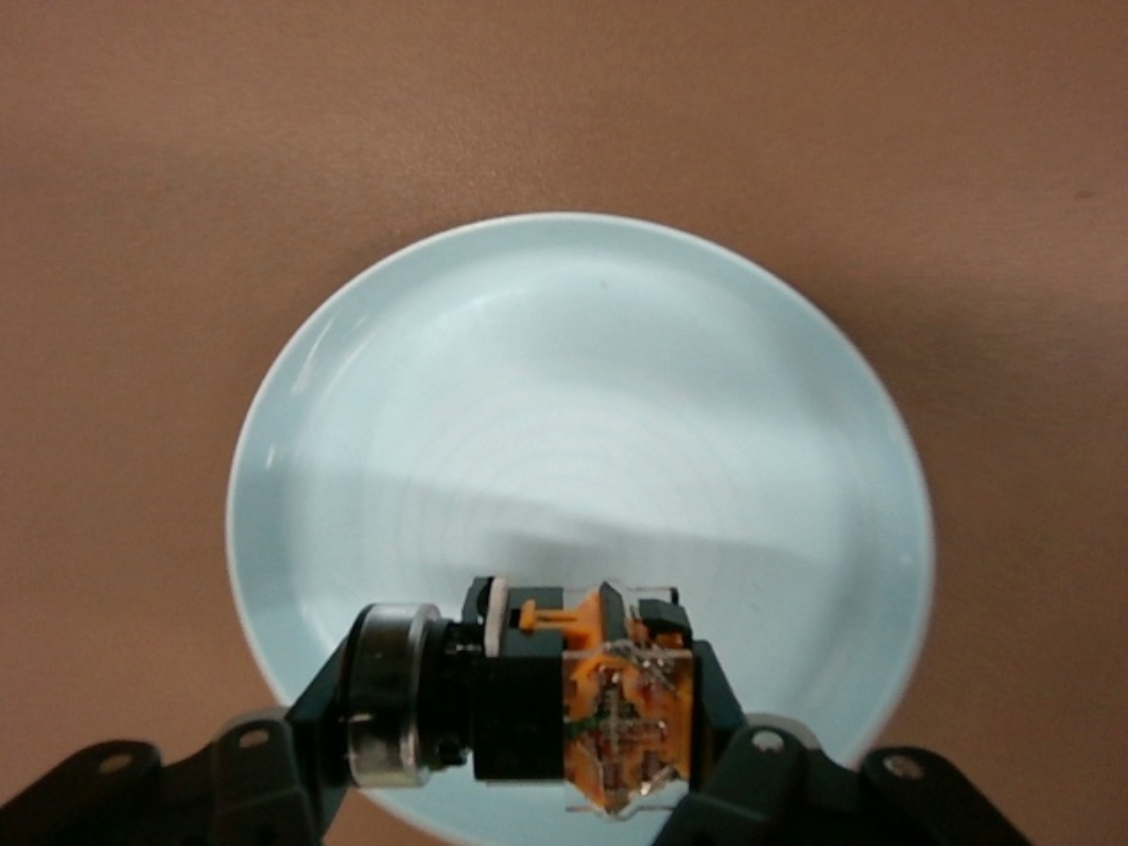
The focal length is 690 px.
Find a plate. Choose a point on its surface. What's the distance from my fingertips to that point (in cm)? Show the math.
Where the fingertips would meet: pixel (526, 688), depth ≈ 16.4 cm
Plate: pixel (573, 400), depth ≈ 17.9 cm
Ahead = object depth - fingertip depth = 17.9 - 16.4 = 1.5 cm
Right of the fingertips ≈ 1.1 cm
Down from the fingertips ≈ -7.0 cm
Straight-line distance = √(ahead² + right² + down²) = √(1.5² + 1.1² + (-7.0)²) = 7.2 cm
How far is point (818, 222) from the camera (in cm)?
16.7
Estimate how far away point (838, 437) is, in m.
0.17
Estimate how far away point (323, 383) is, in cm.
17.9
